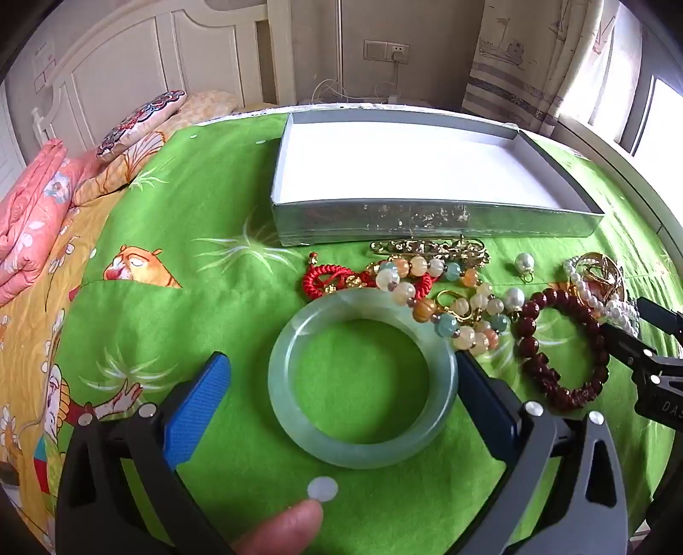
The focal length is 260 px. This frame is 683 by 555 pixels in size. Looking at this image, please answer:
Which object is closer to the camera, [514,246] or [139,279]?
[139,279]

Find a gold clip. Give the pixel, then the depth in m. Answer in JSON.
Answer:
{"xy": [431, 250], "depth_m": 0.149}

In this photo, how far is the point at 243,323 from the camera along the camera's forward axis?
12.5 cm

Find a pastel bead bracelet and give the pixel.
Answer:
(444, 299)

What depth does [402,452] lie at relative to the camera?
0.263ft

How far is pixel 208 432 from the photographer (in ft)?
0.30

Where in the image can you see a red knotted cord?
[325, 278]

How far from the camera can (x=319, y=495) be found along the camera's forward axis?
8.0 cm

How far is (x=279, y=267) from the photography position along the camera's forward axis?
14.7 cm

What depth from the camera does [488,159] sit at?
0.24m

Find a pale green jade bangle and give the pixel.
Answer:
(363, 380)

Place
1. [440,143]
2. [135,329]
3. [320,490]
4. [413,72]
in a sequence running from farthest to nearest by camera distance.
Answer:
1. [413,72]
2. [440,143]
3. [135,329]
4. [320,490]

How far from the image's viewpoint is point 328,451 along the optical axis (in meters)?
0.08

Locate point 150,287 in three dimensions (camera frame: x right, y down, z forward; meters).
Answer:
(-0.119, 0.004, 0.133)

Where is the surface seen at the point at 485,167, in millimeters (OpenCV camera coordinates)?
(150, -118, 223)

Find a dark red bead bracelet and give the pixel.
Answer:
(564, 346)

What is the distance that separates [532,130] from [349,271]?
0.71m

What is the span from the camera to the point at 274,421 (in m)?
0.10

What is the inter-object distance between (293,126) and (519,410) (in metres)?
0.29

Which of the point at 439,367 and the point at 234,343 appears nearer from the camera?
the point at 439,367

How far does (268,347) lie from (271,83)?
40.40 inches

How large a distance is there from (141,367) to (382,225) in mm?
158
